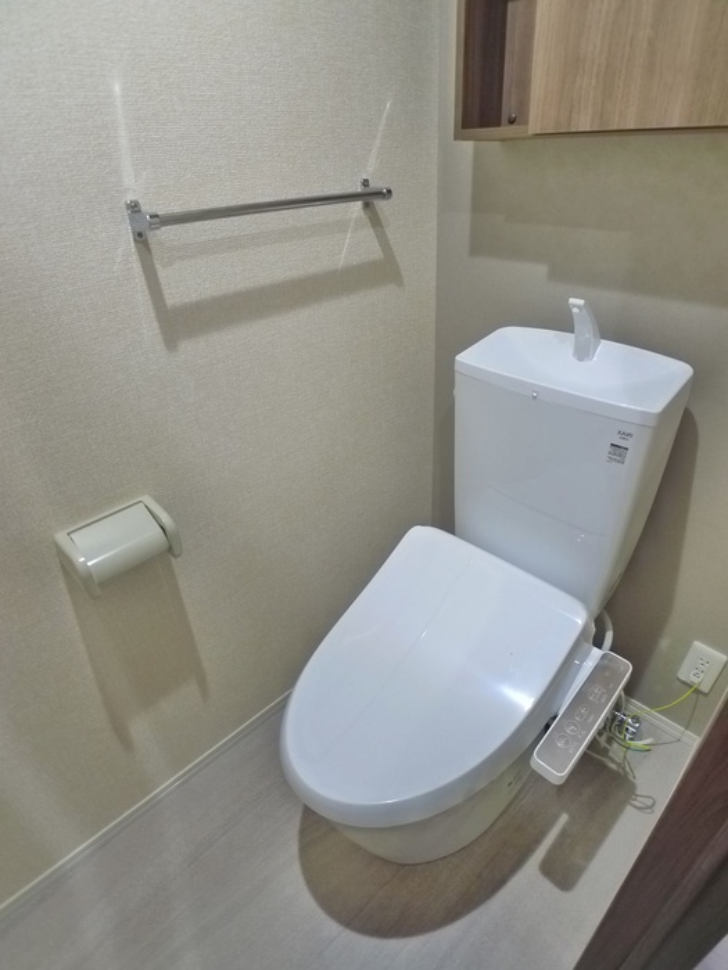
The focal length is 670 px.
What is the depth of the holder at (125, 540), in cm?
105.6
